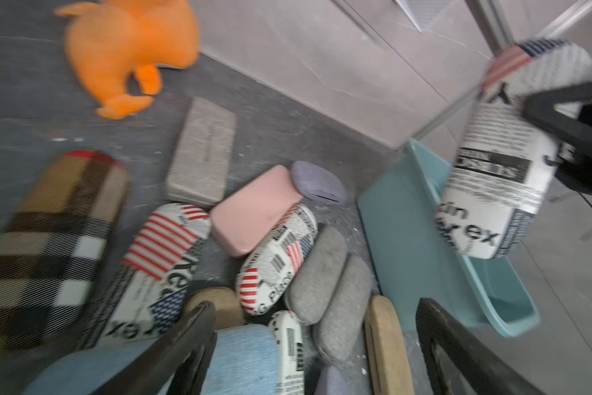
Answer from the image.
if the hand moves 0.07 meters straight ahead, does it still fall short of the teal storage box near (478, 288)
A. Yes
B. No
A.

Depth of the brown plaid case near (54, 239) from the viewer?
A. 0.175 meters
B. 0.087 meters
A.

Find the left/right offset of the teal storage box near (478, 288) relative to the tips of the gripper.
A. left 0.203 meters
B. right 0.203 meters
B.

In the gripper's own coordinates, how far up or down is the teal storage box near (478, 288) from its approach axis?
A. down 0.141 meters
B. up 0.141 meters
A.

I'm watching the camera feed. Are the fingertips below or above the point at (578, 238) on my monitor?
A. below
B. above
A.

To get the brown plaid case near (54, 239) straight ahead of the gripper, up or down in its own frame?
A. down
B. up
A.

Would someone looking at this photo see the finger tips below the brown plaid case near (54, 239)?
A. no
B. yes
B.

